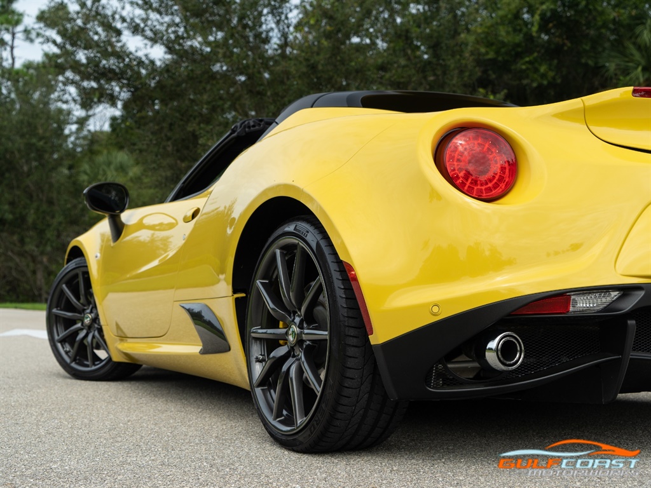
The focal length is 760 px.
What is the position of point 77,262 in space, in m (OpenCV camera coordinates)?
(-1.56, 0.12, 4.80)

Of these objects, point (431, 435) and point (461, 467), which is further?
point (431, 435)

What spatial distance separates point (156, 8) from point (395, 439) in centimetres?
1466

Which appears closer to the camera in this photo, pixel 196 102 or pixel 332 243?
pixel 332 243

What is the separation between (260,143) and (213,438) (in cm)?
117

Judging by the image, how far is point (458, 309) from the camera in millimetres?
2076

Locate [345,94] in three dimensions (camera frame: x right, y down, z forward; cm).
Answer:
(8, -61, 312)

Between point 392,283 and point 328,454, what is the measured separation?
65 centimetres

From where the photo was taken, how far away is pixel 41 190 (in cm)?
2512

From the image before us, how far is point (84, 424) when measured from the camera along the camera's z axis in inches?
122

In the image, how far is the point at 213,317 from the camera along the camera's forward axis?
316cm

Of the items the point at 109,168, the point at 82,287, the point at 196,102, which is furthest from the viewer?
the point at 109,168

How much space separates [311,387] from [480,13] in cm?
1592

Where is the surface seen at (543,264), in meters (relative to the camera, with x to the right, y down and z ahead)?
(0.59, 0.05, 2.08)

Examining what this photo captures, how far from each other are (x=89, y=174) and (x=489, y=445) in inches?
872

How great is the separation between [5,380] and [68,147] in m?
21.9

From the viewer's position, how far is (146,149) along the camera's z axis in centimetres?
1609

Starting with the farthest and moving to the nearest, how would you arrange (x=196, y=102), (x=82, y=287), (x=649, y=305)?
(x=196, y=102) → (x=82, y=287) → (x=649, y=305)

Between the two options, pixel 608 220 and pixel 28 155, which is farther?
pixel 28 155

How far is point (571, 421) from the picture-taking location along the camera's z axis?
2.99 metres

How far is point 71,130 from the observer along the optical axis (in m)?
25.0

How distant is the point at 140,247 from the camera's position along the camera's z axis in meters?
4.02

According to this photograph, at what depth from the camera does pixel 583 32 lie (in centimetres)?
1691
